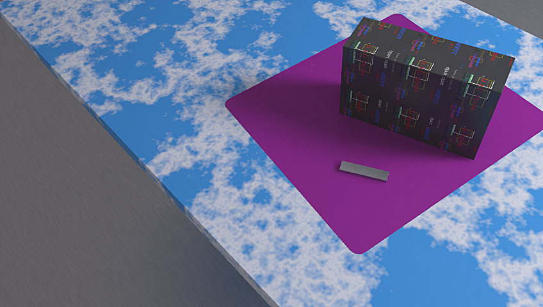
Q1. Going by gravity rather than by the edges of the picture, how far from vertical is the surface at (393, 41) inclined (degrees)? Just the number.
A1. 90

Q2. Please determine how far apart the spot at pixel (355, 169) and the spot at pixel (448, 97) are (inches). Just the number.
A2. 6.2

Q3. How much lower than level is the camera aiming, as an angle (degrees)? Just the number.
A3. 52

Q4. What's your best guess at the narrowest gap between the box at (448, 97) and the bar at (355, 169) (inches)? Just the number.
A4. 3.0

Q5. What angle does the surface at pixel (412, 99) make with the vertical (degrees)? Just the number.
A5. 0

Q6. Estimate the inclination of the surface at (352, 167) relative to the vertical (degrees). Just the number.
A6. 90

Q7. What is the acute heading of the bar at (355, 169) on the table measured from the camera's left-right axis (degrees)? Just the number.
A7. 20

